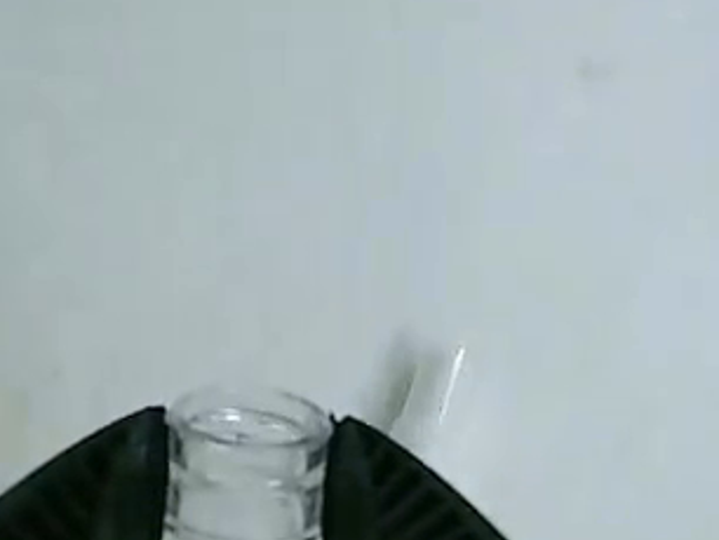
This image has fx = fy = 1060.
- What's the range from the camera to the point at (210, 487)?
- The camera sees the point at (210, 487) at a depth of 5.4 in.
- How far from the camera would you say the point at (675, 64) is?
- The distance from the camera to the point at (675, 64) is 14.1 in.
- Would you say the point at (410, 156) sits under 28 in away from the camera? Yes or no?
- Yes
- How far apart are the point at (675, 64) and the point at (395, 280) in real space, point to point?
- The segment joining the point at (675, 64) and the point at (395, 280) has a length of 4.7 in.
- Range to the point at (395, 280)?
- Relative to the camera, the point at (395, 280) sits at a depth of 12.8 in.
- the depth at the point at (393, 268)?
- The point at (393, 268) is at a depth of 12.8 in.
- Using depth, how far is the point at (210, 487) from the point at (410, 156)?
- A string stretched from the point at (210, 487) to the point at (410, 156) would measure 8.4 in.
- Checking: how far is the point at (461, 120) from my camera right now?
- Looking through the camera, the point at (461, 120) is about 13.5 in away.
